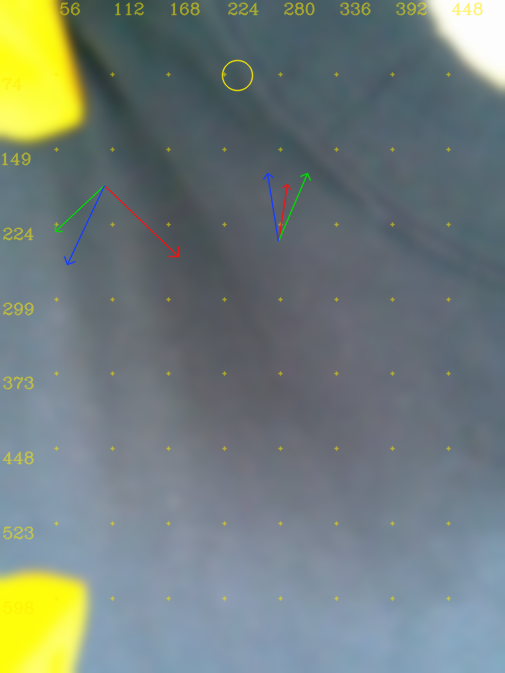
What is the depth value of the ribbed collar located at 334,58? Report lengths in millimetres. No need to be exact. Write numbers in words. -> Eighty-four millimetres
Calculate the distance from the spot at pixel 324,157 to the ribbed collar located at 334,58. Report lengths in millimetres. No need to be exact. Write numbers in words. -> Fourteen millimetres
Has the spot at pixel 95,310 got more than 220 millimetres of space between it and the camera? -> No
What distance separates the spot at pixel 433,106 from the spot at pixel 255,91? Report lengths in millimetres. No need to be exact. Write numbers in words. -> Twenty-eight millimetres
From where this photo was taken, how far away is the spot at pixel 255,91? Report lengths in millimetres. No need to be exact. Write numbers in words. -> Eighty-seven millimetres
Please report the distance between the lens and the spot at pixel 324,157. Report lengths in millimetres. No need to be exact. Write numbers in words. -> Eighty-nine millimetres
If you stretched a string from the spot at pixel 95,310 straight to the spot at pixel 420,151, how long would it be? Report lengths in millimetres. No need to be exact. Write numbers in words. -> Sixty-nine millimetres
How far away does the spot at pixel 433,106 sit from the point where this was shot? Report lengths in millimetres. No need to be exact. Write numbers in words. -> Eighty-six millimetres
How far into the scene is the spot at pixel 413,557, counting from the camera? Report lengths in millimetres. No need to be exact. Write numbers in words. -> One hundred twenty-eight millimetres
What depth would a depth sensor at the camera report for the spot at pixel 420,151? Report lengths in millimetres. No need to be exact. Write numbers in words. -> Eighty-eight millimetres
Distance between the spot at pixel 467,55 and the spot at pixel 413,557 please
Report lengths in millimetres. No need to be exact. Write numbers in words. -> One hundred five millimetres
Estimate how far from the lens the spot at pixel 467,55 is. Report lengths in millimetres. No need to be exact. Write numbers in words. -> Eighty-four millimetres
